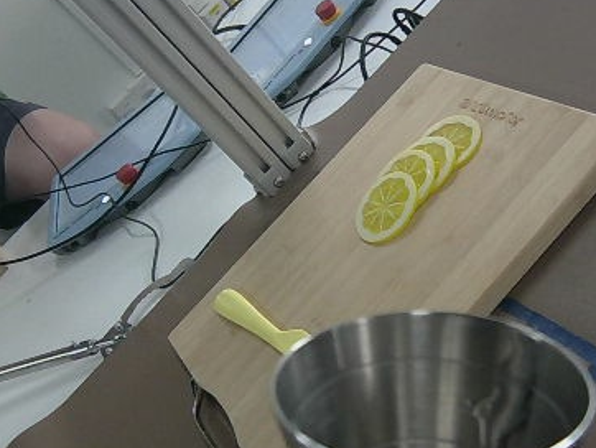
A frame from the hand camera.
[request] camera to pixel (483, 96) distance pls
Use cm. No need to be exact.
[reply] About 60 centimetres from the camera.
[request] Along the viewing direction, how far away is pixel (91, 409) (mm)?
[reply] The depth is 689 millimetres.
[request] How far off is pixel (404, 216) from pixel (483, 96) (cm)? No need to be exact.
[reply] Around 13 centimetres.
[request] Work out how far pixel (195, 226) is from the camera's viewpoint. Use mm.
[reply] About 996 millimetres from the camera.
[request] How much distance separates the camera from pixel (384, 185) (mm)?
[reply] Approximately 585 millimetres.
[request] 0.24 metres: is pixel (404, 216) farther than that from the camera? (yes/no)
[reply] yes
